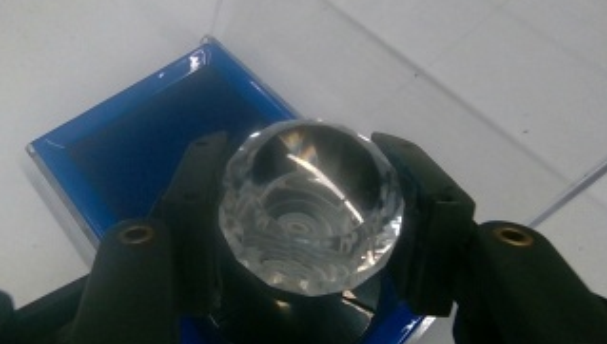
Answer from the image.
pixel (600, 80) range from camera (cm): 21.5
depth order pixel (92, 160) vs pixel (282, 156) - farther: pixel (92, 160)
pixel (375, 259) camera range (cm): 8.3
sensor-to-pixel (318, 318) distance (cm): 9.7
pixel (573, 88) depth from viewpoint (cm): 21.0
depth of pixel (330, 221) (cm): 8.7
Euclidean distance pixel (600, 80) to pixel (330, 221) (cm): 19.8
